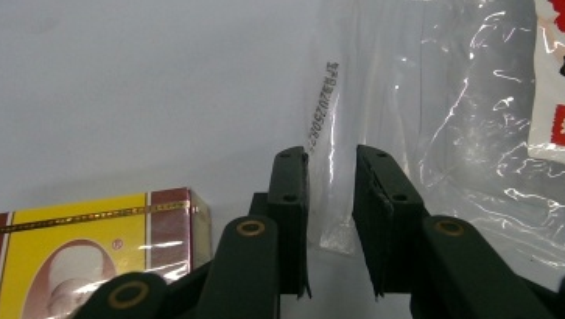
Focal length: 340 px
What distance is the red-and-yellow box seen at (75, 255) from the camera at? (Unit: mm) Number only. 91
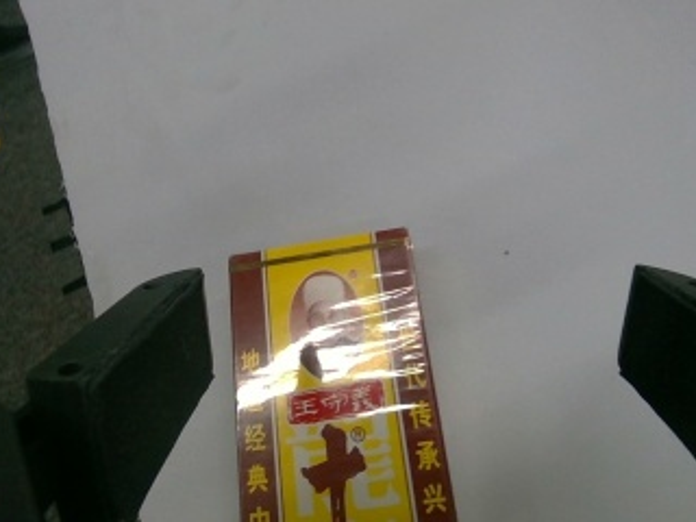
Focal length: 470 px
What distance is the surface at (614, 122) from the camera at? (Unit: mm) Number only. 176
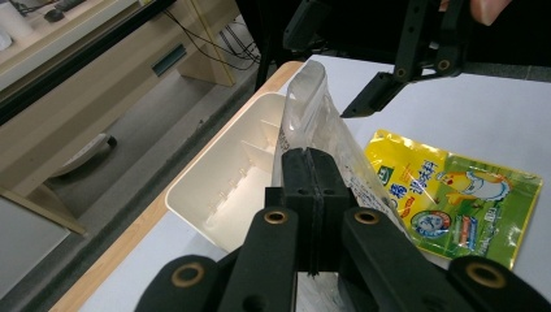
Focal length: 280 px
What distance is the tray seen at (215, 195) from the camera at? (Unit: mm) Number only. 439
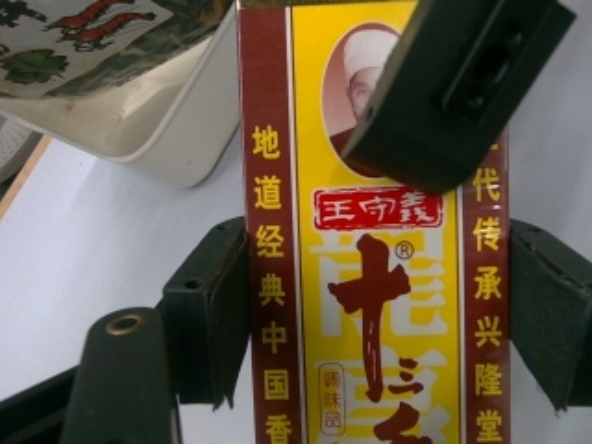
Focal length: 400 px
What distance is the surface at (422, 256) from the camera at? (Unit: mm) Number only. 78
